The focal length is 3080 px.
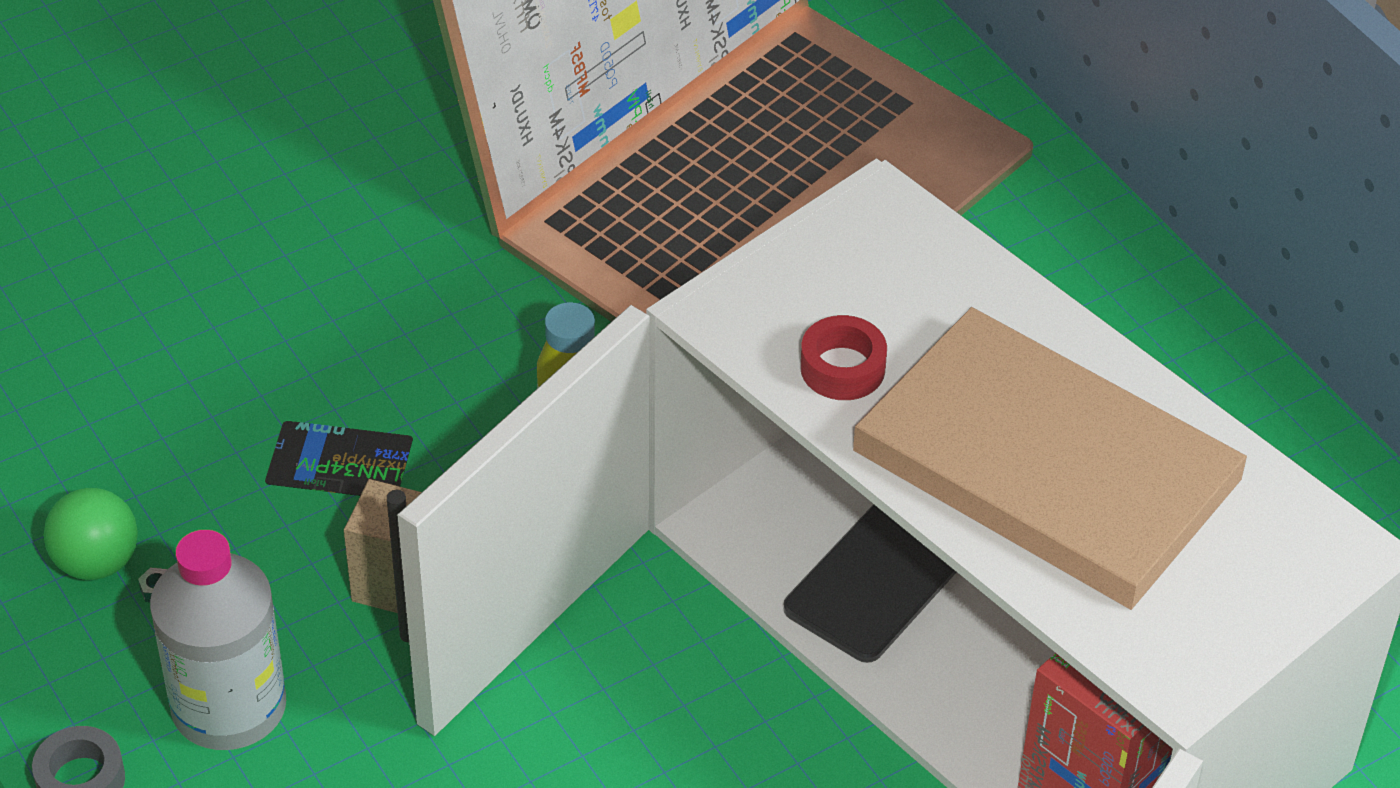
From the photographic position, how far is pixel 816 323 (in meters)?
1.760

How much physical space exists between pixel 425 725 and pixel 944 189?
562 mm

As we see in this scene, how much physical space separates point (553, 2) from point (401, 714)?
0.505 m

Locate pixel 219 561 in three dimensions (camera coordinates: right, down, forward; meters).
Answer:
(-0.271, 0.094, 1.733)

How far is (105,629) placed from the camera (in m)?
1.883

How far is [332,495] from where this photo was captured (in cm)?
195.6

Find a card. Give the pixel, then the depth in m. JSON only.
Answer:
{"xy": [336, 458], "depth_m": 1.975}

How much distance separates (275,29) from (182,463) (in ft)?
1.363

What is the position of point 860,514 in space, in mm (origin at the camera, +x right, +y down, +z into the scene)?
(101, 76, 1942)

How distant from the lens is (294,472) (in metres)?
1.967

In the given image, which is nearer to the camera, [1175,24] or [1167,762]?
[1167,762]

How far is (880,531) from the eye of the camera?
1922 millimetres

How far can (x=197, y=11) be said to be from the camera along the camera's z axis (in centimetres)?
225.9

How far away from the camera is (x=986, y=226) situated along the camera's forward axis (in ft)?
6.968

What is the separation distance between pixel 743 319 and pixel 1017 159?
43.2 centimetres

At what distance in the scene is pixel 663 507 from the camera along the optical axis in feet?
6.320

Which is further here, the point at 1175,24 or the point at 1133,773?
the point at 1175,24

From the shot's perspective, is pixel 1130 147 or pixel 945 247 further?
pixel 1130 147
